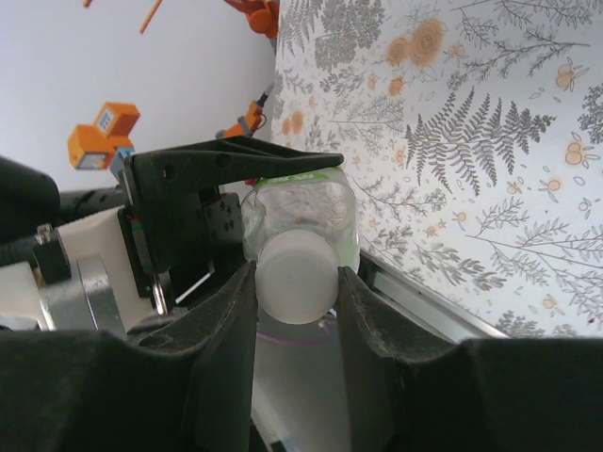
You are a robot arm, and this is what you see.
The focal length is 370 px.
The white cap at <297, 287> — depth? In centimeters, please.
13.6cm.

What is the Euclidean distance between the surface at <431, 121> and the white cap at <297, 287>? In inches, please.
12.5in.

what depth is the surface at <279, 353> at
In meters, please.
0.771m.

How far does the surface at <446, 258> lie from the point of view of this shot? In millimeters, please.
388mm.

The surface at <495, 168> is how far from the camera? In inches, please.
13.1in.

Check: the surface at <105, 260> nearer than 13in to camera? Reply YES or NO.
YES.

